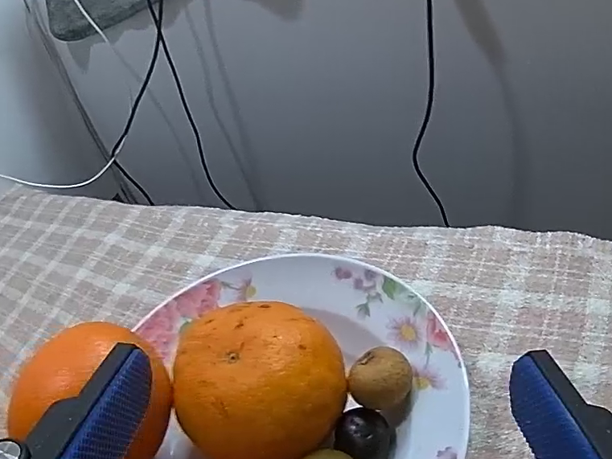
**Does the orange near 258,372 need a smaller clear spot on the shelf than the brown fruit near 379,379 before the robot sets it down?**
no

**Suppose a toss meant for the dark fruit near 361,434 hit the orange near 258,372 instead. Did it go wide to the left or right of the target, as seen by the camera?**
left

